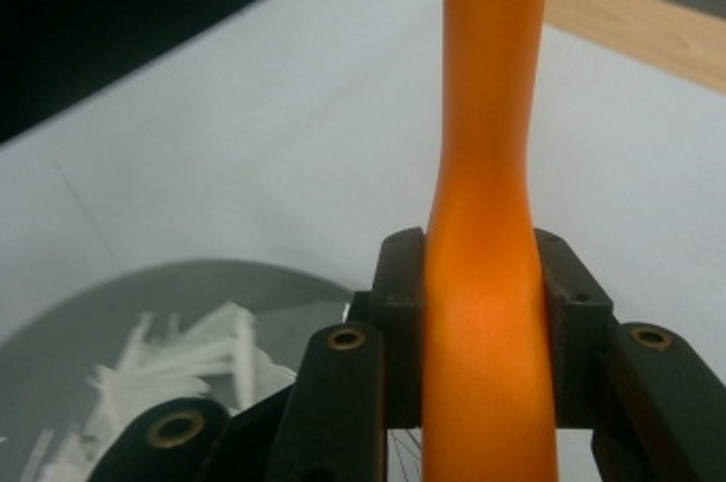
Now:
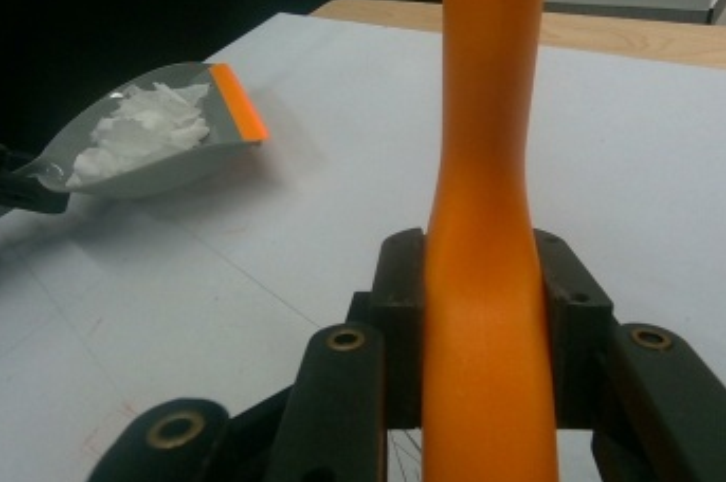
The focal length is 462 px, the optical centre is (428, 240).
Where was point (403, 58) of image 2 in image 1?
[569, 95]
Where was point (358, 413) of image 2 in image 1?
on the gripper
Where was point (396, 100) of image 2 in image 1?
[568, 192]
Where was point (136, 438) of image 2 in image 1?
on the gripper
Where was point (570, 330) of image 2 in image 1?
on the gripper
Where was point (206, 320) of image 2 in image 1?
out of view
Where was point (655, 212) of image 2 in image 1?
out of view
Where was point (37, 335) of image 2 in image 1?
out of view
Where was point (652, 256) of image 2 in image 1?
out of view
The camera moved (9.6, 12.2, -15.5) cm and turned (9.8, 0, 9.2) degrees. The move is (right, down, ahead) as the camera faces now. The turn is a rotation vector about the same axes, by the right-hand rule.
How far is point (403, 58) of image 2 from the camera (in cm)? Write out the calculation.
In image 1: (569, 95)
Lens distortion: small
Corrected for the turn = (569, 95) rotated by (-9.8, 0, -9.2) degrees = (545, 158)
Parallax in x = 545 - 403 = 142 px
Pixels from centre = 545 - 428 = 117 px
Depth = (focal length * move right - pixels from centre * move ahead) / parallax = (462 * 9.6 - 117 * (-15.5)) / 142 = (4435.2 - (-1813.5)) / 142 = 6248.7 / 142 = 44.0 cm
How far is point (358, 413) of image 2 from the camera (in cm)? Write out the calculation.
In image 1: it moves with the camera, so can't triangulate
Depth by eye ≈ 5.6 cm
